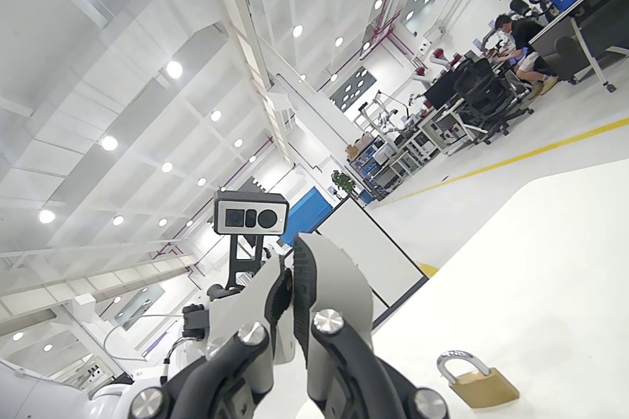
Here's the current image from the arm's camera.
**The padlock located at (477, 381), length end to end (m)? Leave out the unit.**
0.063

**Let me know the depth of the padlock located at (477, 381). Answer in m. Leave out the unit.**
0.238

